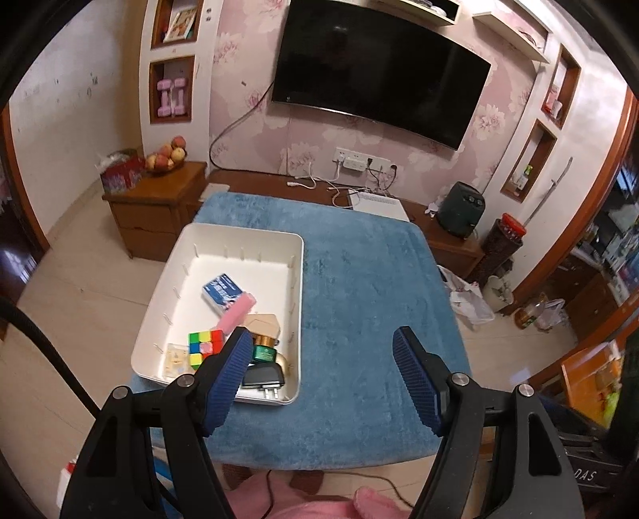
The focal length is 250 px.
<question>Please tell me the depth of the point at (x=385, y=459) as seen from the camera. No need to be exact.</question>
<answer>0.30 meters.</answer>
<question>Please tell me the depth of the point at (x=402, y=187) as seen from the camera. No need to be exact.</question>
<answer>1.46 meters.</answer>
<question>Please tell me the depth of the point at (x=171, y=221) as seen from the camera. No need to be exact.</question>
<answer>1.02 meters.</answer>
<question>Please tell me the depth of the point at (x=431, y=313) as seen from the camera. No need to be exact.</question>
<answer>0.53 meters.</answer>
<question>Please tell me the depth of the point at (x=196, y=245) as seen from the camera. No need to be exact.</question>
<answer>0.48 meters.</answer>
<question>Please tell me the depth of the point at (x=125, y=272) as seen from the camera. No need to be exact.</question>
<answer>1.17 meters.</answer>
